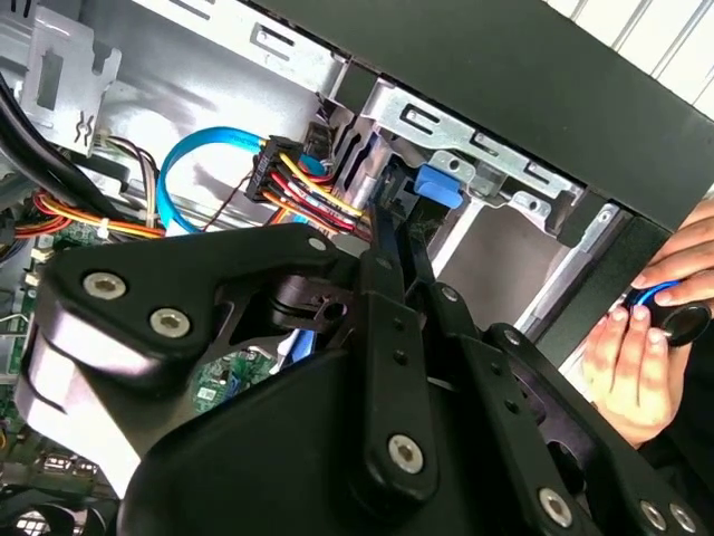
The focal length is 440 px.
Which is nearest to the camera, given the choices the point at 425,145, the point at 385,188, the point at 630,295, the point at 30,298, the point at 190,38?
the point at 425,145

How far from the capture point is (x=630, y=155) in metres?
0.14

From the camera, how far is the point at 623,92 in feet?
0.43

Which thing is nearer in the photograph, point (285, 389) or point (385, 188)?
point (285, 389)

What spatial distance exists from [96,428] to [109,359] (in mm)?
11

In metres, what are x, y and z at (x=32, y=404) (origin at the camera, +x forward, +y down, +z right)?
(0.075, 0.024, -0.055)

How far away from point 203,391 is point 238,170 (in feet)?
0.62

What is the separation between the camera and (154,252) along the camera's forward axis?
81 millimetres

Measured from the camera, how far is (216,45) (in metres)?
0.26

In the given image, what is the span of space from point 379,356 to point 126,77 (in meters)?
0.27

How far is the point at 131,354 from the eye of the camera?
0.06 metres

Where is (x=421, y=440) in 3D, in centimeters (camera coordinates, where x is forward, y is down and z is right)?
(6.8, 2.7, 1.0)

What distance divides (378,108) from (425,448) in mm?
97

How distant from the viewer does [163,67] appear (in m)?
0.26

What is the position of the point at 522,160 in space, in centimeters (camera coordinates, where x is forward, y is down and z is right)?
(14.3, -3.4, 5.4)

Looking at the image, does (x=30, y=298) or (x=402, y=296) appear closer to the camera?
(x=402, y=296)

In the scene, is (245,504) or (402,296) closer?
(245,504)

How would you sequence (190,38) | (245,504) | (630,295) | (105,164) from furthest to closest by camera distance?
(630,295)
(105,164)
(190,38)
(245,504)

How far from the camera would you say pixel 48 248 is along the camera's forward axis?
0.28m

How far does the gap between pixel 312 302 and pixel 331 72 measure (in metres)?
0.07

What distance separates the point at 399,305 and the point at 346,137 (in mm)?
154

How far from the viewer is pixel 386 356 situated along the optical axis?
3.21 inches

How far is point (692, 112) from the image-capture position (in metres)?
0.14
